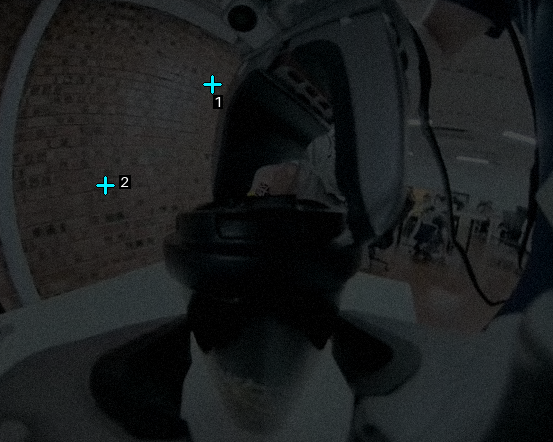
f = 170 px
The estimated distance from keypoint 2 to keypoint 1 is 1.06 m.
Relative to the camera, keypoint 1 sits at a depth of 1.06 m.
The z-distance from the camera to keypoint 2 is 0.61 m.
